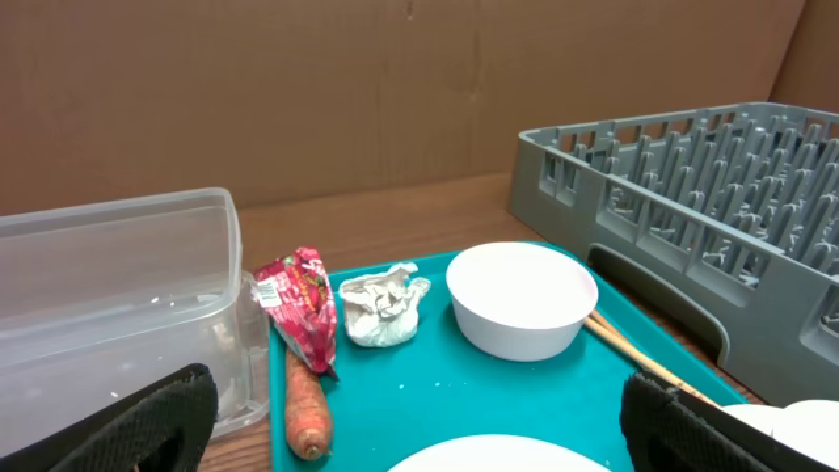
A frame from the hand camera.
Operator: Were the red wrapper moved across to the gripper's other side, would it appear right of the gripper in the image?
Robot: yes
Operator: Of the gripper's right or left sides in the wrist camera view, which one lacks the red wrapper?
Robot: right
